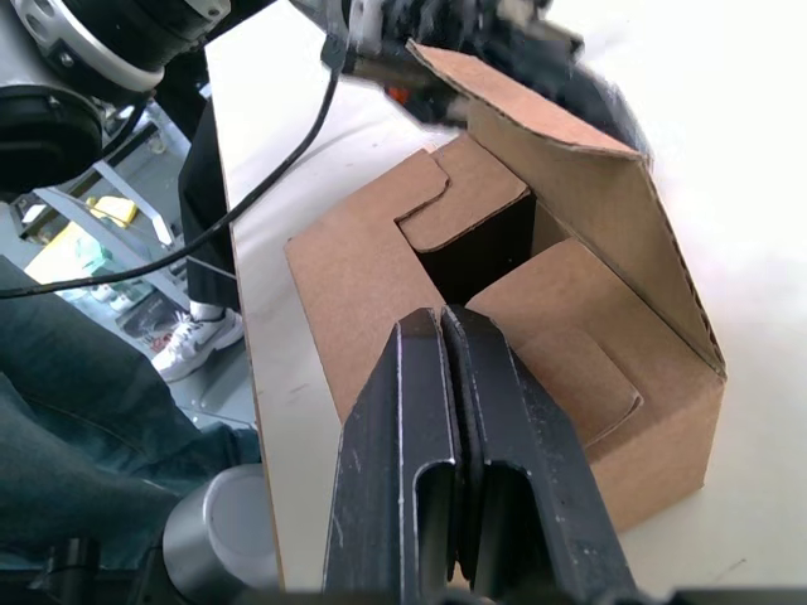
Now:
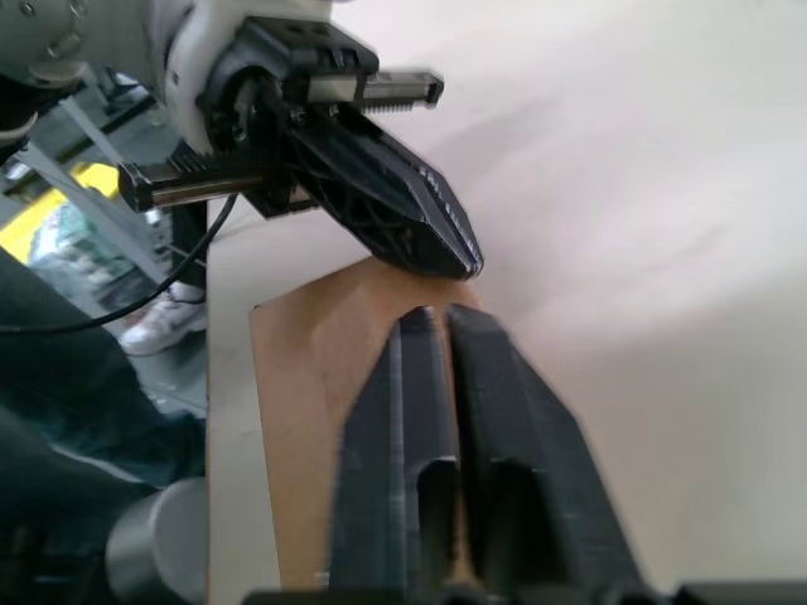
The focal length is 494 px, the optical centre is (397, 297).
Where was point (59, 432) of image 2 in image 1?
[99, 454]
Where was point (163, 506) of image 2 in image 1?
[214, 493]
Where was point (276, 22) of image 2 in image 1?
out of view
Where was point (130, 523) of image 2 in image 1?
[183, 515]
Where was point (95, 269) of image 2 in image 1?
[115, 296]
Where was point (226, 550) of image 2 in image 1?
[291, 503]
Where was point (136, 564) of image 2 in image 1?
[195, 552]
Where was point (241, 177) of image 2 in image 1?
moved
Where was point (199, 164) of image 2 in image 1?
moved
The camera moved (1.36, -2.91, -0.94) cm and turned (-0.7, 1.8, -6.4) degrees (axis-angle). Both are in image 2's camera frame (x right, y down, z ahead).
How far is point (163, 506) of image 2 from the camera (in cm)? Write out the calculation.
Same point in image 1: (214, 493)
Lens distortion: small
Corrected for the turn = (214, 493) rotated by (0.7, -1.8, 6.4) degrees = (176, 466)
Parallax in y = 466 − 506 = -40 px
Pixels from centre = 466 − 297 = 169 px
Depth = (focal length × move down − pixels from centre × move ahead) ÷ parallax = (494 × (-2.91) − 169 × (-0.94)) ÷ (-40) = (-1437.54 − (-158.86)) ÷ (-40) = -1278.68 ÷ (-40) = 32.0 cm
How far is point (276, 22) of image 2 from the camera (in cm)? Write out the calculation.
Same point in image 1: out of view, so can't triangulate
Depth by eye ≈ 15.7 cm
